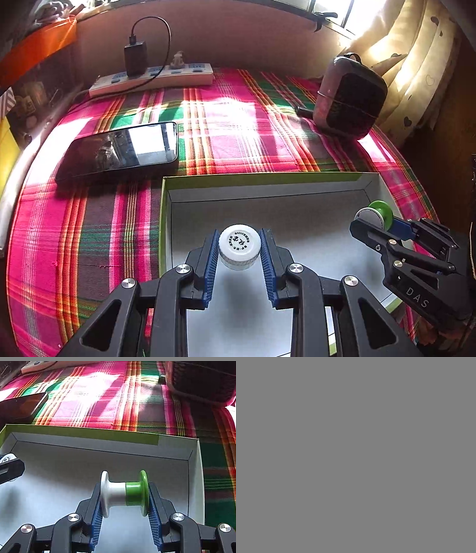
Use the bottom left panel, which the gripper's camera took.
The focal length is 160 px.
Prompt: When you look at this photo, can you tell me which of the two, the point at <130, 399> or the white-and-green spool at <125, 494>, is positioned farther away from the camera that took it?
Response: The point at <130, 399>

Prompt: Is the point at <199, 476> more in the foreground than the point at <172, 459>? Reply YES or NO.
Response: YES

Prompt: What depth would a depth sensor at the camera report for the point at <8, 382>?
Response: 37 cm

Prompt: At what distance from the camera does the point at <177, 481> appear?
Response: 15 cm

